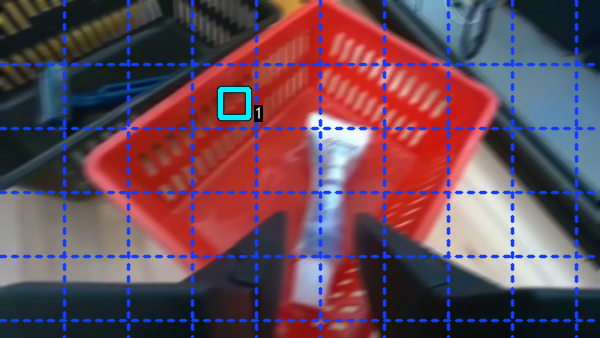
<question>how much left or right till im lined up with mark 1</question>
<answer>The TCP must translate sideways to align with mark 1, by 0.043 metres to the left.</answer>
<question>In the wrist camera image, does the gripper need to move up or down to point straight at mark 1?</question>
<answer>In the wrist camera image, pointing straight at mark 1 requires the gripper to move up.</answer>
